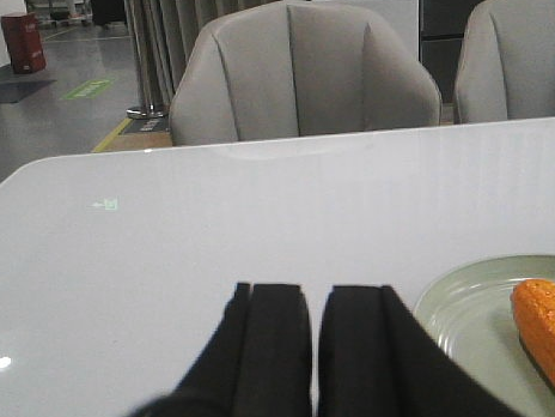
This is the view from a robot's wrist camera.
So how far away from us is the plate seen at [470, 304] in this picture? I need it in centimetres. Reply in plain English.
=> 41.7cm.
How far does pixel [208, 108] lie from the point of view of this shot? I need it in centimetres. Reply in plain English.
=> 105.8cm from the camera.
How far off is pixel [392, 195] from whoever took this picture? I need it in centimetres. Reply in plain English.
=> Maybe 65.0cm.
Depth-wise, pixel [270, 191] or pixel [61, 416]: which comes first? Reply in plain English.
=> Pixel [61, 416], by the look of it.
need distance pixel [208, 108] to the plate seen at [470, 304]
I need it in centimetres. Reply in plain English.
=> Approximately 73.5cm.
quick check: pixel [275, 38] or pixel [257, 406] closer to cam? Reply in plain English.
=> The nearer one is pixel [257, 406].
